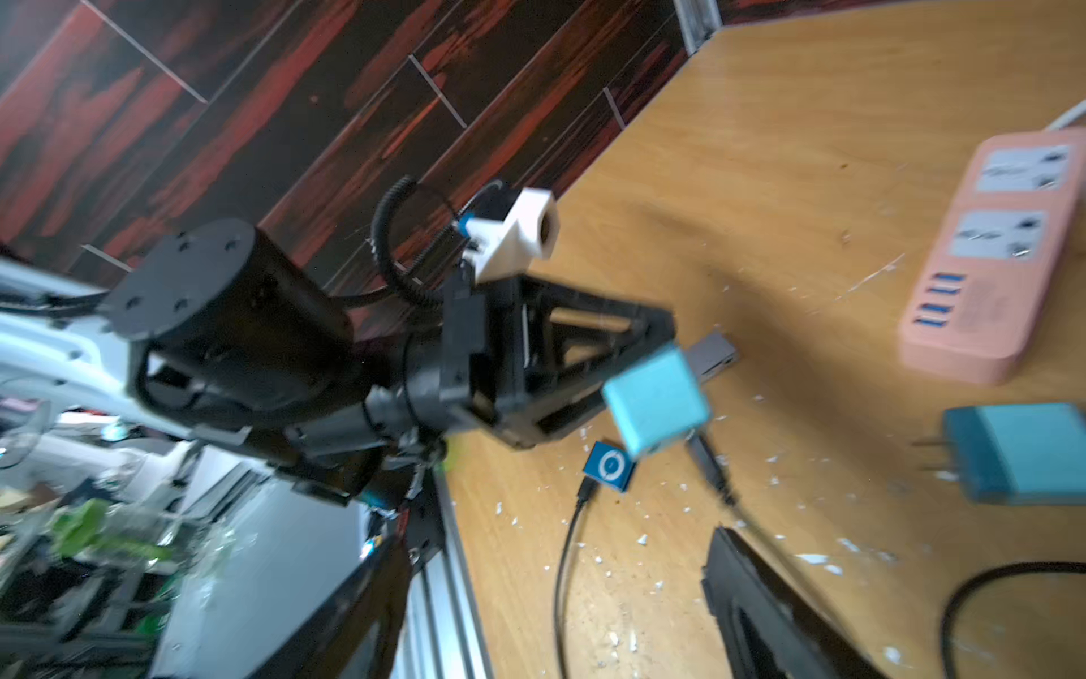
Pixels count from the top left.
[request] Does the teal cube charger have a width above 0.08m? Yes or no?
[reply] No
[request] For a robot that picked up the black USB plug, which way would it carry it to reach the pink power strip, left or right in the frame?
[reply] Right
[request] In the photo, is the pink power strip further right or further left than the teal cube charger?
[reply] Right
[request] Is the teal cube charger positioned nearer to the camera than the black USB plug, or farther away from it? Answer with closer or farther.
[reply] Closer
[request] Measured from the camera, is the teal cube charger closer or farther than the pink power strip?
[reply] Closer
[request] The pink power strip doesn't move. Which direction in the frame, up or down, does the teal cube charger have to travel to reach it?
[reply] Up
